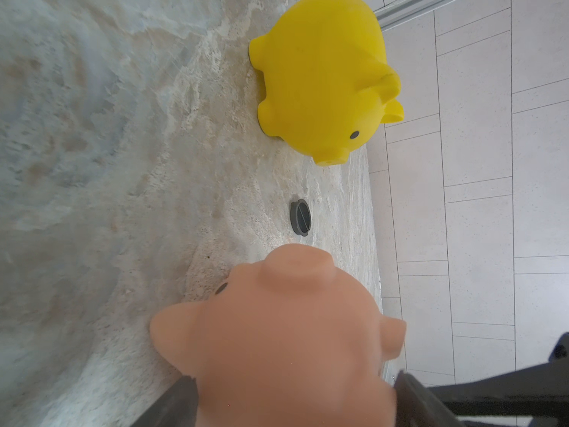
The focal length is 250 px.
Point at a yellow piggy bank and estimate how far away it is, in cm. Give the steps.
Position in the image: (319, 87)
Edge pixels: (265, 89), (395, 71)
Apparent size = √((395 - 265)² + (89 - 71)²) = 131 px
Real size ≈ 10.0 cm
Depth = focal length × real size / apparent size = 250 × 10.0 / 131 = 19.1 cm
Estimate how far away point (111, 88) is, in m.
0.11
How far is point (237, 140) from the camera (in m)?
0.19
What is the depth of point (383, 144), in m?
0.67
